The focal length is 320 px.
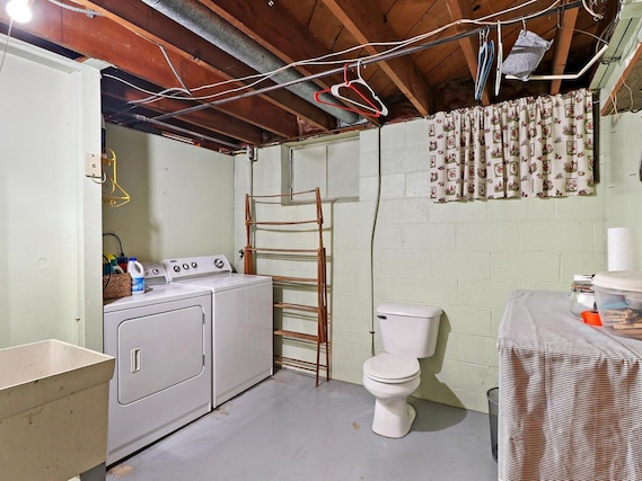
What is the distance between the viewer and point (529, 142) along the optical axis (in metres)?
2.13

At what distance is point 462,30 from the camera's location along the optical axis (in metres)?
1.64

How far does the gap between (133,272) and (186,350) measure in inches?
25.7

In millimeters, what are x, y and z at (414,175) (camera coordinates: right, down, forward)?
(757, -526, 2572)

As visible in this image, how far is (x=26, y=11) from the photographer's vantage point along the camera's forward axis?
1.27 meters

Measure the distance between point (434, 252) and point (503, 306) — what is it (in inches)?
23.9

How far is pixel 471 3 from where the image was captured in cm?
157

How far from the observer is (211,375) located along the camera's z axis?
247 cm

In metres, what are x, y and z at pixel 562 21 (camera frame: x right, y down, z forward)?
(1.12, -1.02, 1.46)

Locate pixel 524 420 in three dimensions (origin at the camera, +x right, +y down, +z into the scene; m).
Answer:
(0.48, 0.42, 0.74)

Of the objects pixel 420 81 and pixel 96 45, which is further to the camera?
pixel 420 81

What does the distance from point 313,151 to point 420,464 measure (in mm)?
2642

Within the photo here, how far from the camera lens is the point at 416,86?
2193 mm

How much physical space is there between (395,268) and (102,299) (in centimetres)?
201

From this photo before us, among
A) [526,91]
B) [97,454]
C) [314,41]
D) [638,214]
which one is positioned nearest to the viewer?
[97,454]

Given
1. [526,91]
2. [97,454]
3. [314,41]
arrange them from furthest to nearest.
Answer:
[526,91] > [314,41] > [97,454]

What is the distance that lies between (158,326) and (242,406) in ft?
3.10

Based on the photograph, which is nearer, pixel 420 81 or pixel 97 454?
pixel 97 454

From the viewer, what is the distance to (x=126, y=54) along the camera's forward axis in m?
1.83

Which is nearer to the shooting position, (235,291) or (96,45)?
(96,45)

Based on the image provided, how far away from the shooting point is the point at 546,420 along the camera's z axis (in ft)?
2.40

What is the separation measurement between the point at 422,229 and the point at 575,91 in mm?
1297

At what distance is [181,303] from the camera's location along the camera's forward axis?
7.38ft
